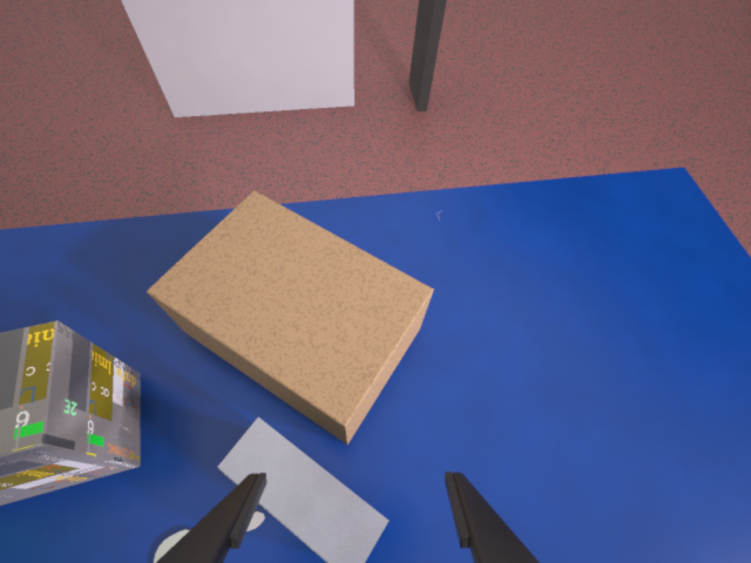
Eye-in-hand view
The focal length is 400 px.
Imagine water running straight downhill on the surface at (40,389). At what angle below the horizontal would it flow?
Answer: 0°
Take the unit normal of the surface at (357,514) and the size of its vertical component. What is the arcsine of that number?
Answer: 90°
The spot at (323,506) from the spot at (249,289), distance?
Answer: 11.7 centimeters
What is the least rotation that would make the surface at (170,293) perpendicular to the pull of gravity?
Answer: 0°
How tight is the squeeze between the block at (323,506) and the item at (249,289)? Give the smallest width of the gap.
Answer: 1.9 centimeters
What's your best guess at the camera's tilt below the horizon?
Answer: 60°
